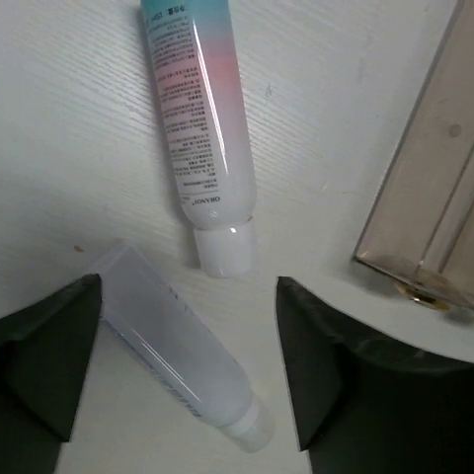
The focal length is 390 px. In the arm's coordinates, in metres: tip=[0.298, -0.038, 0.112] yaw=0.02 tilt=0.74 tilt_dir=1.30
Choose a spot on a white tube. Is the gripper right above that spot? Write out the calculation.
White tube: at (190, 32)
Going straight down, the gripper lands at: (154, 239)
Offset right in the image ≈ 0.013 m
Offset up in the image ≈ 0.108 m
Image right, in the arm's axes = (cos(yaw), sin(yaw)) = (cos(0.02), sin(0.02)) = (1.000, 0.020)
Image up, in the arm's axes = (-sin(yaw), cos(yaw)) = (-0.020, 1.000)
Move = offset right × image right + offset up × image up = 0.013 × (1.000, 0.020) + 0.108 × (-0.020, 1.000) = (0.011, 0.108) m
Goal = tip + move = (0.298, -0.038) + (0.011, 0.108) = (0.309, 0.070) m
Distance to move = √(0.011² + 0.108²) = 0.109 m
Lined up (within 0.02 m)? 0.109 ≥ 0.02, so no
